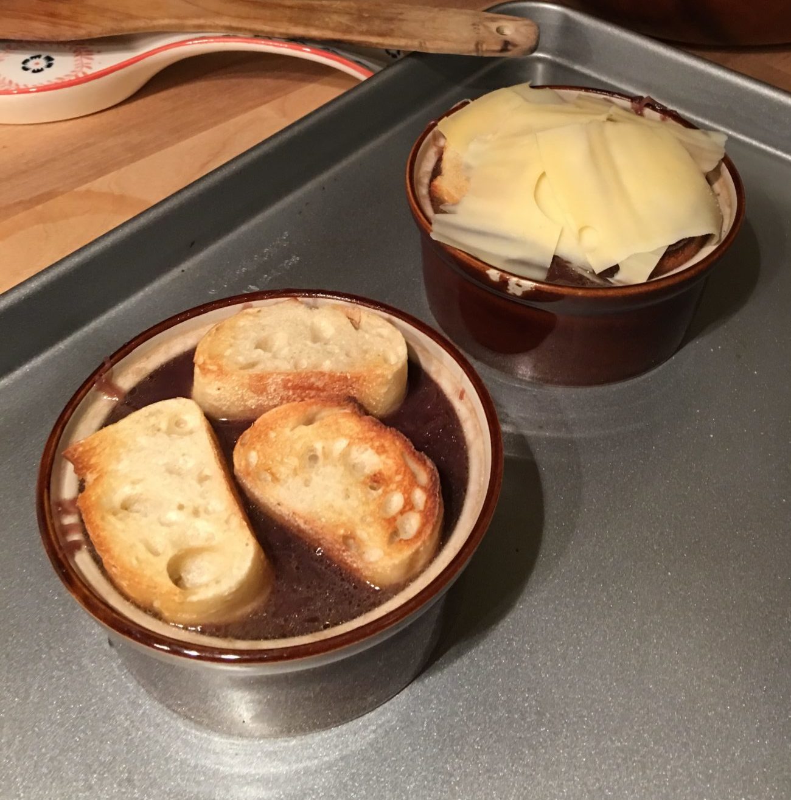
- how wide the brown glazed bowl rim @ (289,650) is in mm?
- 112 millimetres.
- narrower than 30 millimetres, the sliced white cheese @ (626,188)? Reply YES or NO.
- NO.
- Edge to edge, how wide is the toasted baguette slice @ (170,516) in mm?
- 37 millimetres.
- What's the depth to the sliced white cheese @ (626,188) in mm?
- 373 millimetres.
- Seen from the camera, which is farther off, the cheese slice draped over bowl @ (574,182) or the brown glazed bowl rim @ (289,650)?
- The cheese slice draped over bowl.
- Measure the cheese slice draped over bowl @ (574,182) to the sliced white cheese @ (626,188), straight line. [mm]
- 17 millimetres.
